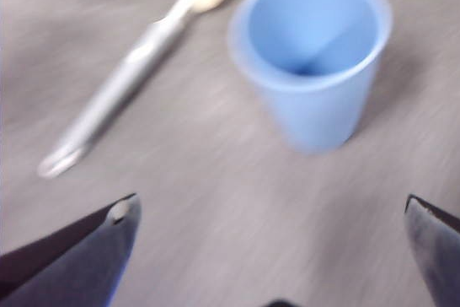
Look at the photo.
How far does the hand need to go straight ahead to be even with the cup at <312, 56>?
0.156 m
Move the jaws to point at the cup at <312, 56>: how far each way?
right 0.027 m, up 0.024 m
